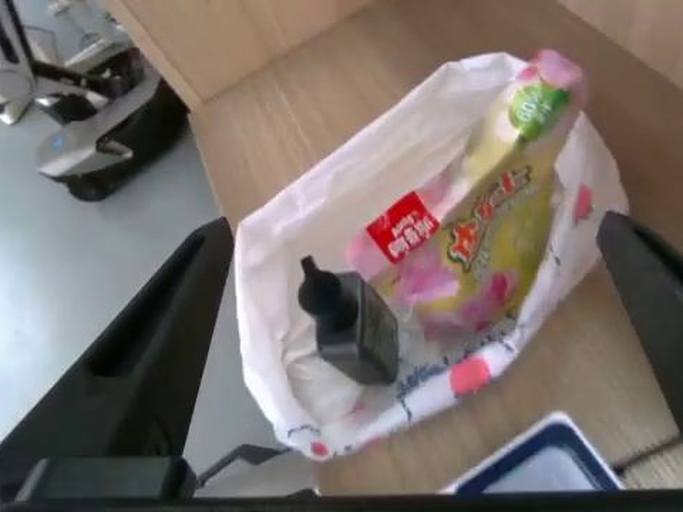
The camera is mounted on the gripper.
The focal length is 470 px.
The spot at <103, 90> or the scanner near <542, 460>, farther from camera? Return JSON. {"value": "spot at <103, 90>"}
